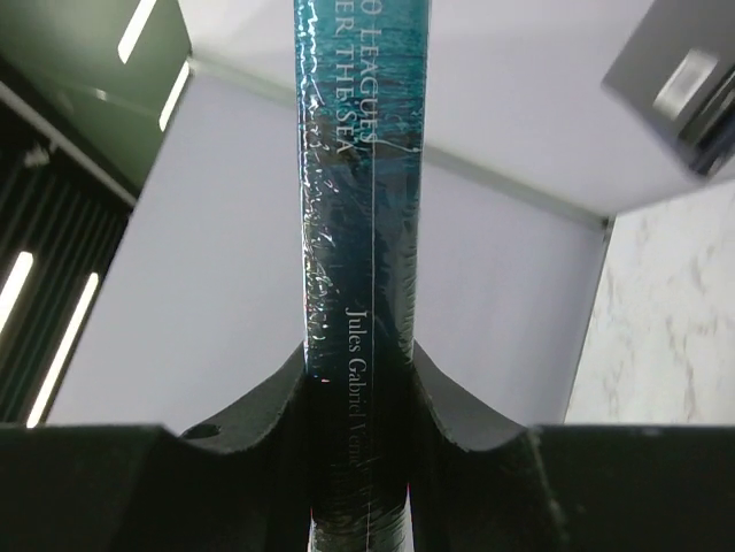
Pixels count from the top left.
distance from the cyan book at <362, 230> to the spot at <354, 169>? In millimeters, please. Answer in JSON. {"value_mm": 13}
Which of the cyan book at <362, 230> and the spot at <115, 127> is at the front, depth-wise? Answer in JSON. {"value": "cyan book at <362, 230>"}
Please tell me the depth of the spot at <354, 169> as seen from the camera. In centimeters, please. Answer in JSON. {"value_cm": 9.6}
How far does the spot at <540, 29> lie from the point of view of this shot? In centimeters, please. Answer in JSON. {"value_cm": 56.9}
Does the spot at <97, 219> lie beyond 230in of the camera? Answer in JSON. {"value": false}
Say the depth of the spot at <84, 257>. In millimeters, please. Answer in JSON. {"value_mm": 2649}
